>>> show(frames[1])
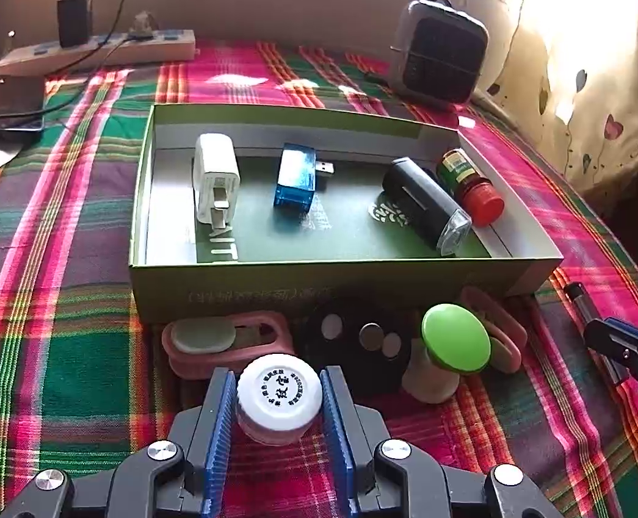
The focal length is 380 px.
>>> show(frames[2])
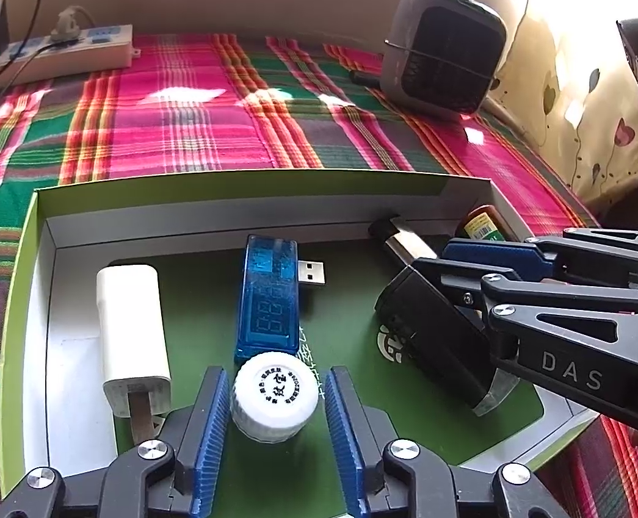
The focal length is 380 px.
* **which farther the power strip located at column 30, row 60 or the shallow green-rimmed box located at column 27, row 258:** The power strip
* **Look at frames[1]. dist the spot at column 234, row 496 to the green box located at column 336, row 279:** 3.6 inches
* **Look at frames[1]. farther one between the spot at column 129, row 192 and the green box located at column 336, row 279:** The spot at column 129, row 192
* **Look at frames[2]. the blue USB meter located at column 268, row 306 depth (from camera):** 5.3 inches
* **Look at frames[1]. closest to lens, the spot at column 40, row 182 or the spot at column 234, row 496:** The spot at column 234, row 496
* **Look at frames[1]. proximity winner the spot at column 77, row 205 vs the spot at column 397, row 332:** The spot at column 397, row 332
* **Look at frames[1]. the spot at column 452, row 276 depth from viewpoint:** 6.9 inches
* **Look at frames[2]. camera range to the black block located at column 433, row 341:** 5.7 inches
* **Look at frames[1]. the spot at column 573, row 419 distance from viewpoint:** 6.5 inches
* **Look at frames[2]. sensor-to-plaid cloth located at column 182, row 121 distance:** 8.9 inches
